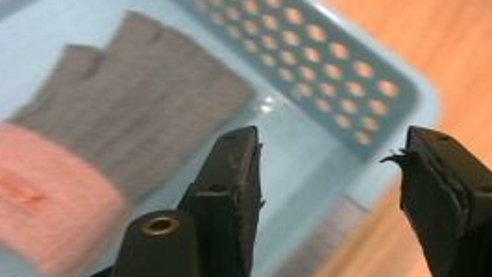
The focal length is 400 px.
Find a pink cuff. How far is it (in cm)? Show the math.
Pixel: (17, 189)
Edge pixels: (2, 244), (60, 146)
Apparent size = sqrt((60 - 2)**2 + (244 - 146)**2) = 114 px
True size ~ 5.4 cm
Distance = focal length * true size / apparent size = 400 * 5.4 / 114 = 18.9 cm
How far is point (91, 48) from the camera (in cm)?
25.4
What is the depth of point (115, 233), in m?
0.213
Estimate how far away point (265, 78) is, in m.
0.265
